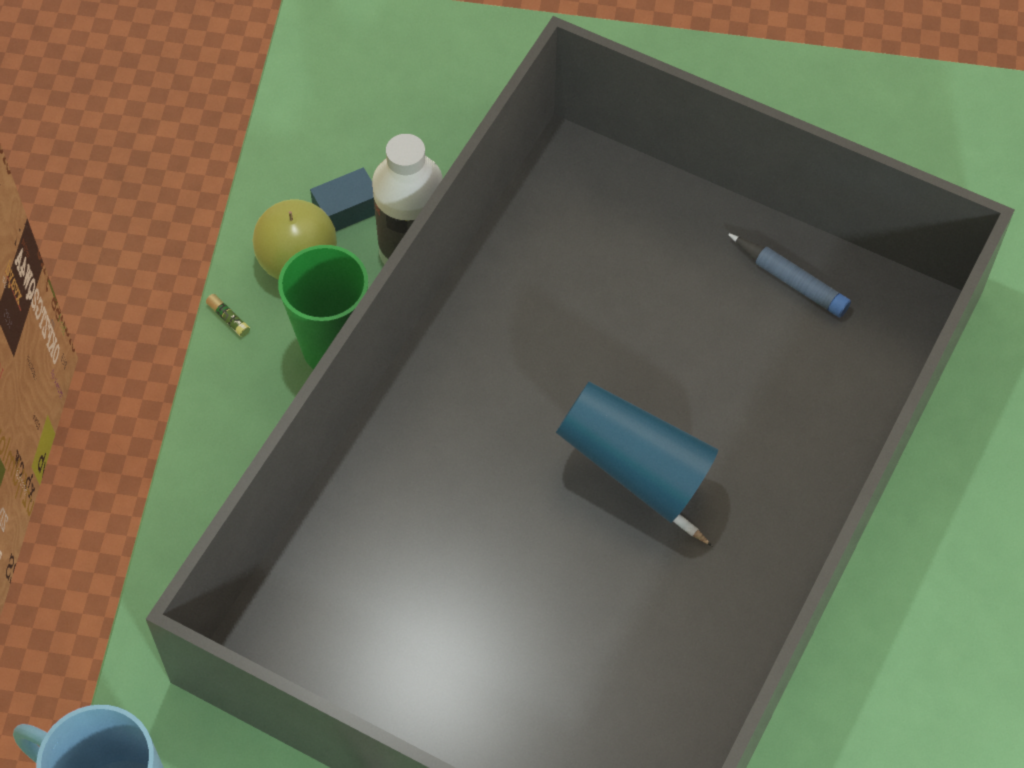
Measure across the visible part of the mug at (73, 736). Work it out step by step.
True size ~ 9.3 cm
Opposite edges: (13, 736), (149, 736)
Size in the image = 149 - 13 = 136 px
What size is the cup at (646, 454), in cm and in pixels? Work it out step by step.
True size ~ 11.1 cm
Opposite edges: (572, 405), (697, 488)
Size in the image = sqrt((697 - 572)**2 + (488 - 405)**2) = 150 px
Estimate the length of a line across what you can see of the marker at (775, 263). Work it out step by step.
True size ~ 11.6 cm
Opposite edges: (729, 234), (846, 309)
Size in the image = sqrt((846 - 729)**2 + (309 - 234)**2) = 139 px
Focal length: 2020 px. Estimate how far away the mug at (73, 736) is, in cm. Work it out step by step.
Distance from the camera = focal length * true size / size in the image = 2020 * 9.3 / 136 = 138.1 cm
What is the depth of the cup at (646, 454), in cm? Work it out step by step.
Distance from the camera = focal length * true size / size in the image = 2020 * 11.1 / 150 = 149.5 cm
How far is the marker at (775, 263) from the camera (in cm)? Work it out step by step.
Distance from the camera = focal length * true size / size in the image = 2020 * 11.6 / 139 = 168.6 cm
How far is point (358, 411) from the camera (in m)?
1.59
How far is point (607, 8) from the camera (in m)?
2.81
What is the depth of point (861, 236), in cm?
165.9
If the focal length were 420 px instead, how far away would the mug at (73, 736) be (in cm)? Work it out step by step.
Distance from the camera = focal length * true size / size in the image = 420 * 9.3 / 136 = 28.7 cm
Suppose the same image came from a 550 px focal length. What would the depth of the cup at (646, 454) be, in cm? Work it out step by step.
Distance from the camera = focal length * true size / size in the image = 550 * 11.1 / 150 = 40.7 cm
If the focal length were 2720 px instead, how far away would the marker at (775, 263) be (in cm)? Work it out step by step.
Distance from the camera = focal length * true size / size in the image = 2720 * 11.6 / 139 = 227.0 cm
